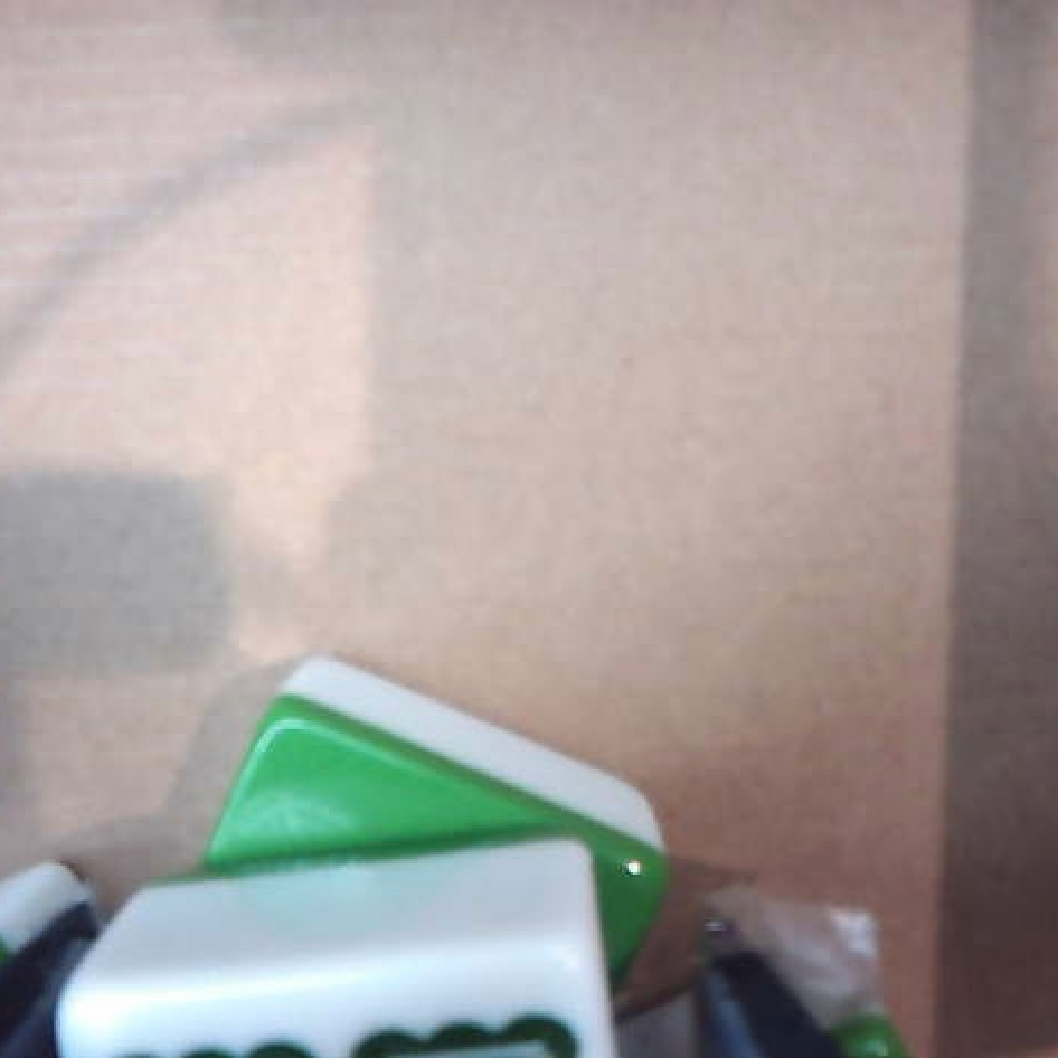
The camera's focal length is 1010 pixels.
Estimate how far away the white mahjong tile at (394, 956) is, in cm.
8.4
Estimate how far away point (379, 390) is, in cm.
11.5
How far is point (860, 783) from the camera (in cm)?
11.9
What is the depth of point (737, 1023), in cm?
8.3
